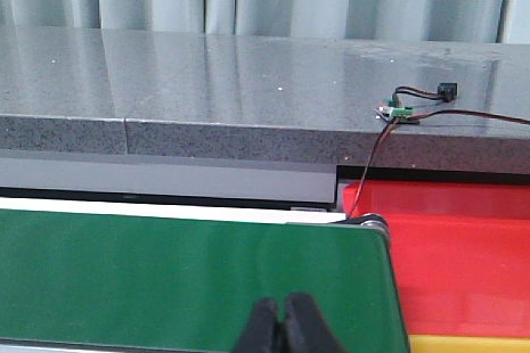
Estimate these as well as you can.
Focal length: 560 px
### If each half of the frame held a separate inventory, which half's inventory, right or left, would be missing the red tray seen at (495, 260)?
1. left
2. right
1.

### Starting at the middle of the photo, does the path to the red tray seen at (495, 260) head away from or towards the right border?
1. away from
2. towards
2.

